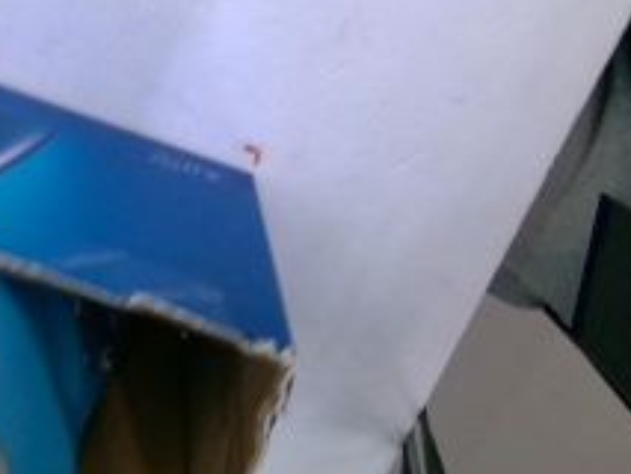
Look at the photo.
### I'd like the distance from the camera to the blue box seen at (31, 188). Give it in cm. Format: JSON
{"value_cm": 18.7}

### Given 50 centimetres, is the point at (596, 72) nearer the camera than that? Format: JSON
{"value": true}

### Is the point at (511, 188) more distant from the camera than 50 centimetres? Format: JSON
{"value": false}

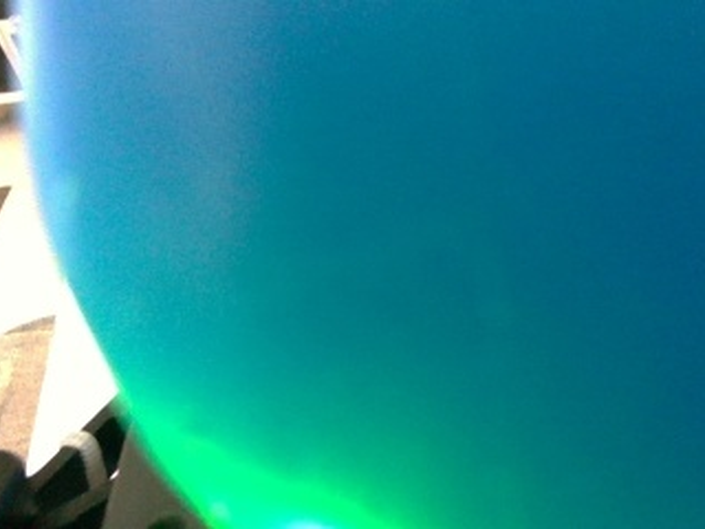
### I'd like the distance from the camera to the point at (104, 430). Give it in cm. Format: JSON
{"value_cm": 8.3}

### Given 300 centimetres, is the point at (3, 142) nearer the camera than that? Format: JSON
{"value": true}

### Is the point at (31, 349) more distant from the camera than 70 centimetres? Format: JSON
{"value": false}

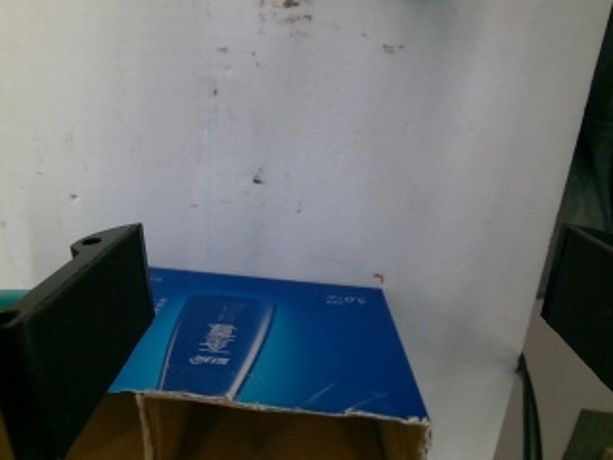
### I'd like the distance from the camera to the box seen at (278, 353). Give it in cm. Format: JSON
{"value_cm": 25.9}

### Given 50 centimetres, is the point at (282, 98) nearer the camera than that? Format: JSON
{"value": true}

### Is the point at (192, 418) more distant from the camera than 70 centimetres? Format: JSON
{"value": false}

